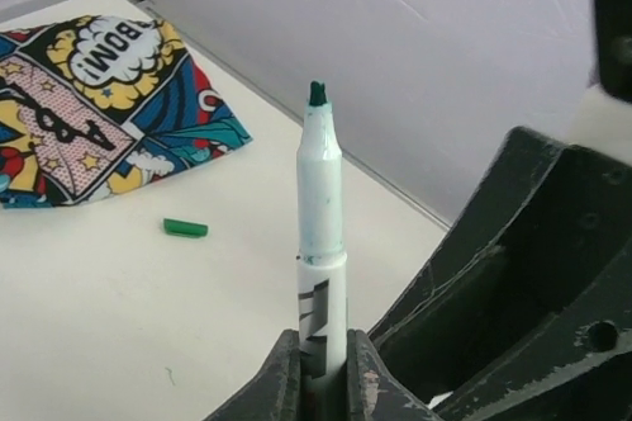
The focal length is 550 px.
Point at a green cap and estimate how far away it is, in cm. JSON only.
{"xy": [185, 227], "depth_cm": 52.2}
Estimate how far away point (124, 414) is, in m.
0.41
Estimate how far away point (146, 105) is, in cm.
56.3
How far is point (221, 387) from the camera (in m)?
0.46
